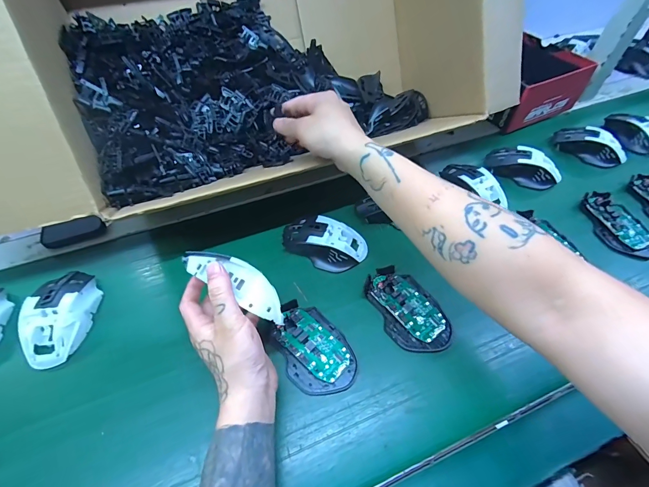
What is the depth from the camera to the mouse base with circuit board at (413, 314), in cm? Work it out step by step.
Edges: (376, 269), (441, 351)
Actual size parallel to the image plane ≈ 12.8 cm
Apparent size = √((441 − 376)² + (351 − 269)²) = 105 px
Focal length ≈ 330 px
Depth = focal length × actual size / apparent size = 330 × 12.8 / 105 = 40.2 cm
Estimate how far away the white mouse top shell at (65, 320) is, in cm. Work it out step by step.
Edges: (60, 277), (60, 365)
Actual size parallel to the image plane ≈ 10.2 cm
Apparent size = 365 − 277 = 88 px
Depth = focal length × actual size / apparent size = 330 × 10.2 / 88 = 38.2 cm
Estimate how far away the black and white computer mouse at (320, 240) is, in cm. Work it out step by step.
Edges: (290, 223), (361, 262)
Actual size parallel to the image plane ≈ 11.0 cm
Apparent size = √((361 − 290)² + (262 − 223)²) = 81 px
Depth = focal length × actual size / apparent size = 330 × 11.0 / 81 = 44.8 cm
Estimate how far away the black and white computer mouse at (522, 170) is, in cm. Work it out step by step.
Edges: (491, 151), (559, 182)
Actual size parallel to the image plane ≈ 12.3 cm
Apparent size = √((559 − 491)² + (182 − 151)²) = 75 px
Depth = focal length × actual size / apparent size = 330 × 12.3 / 75 = 54.1 cm
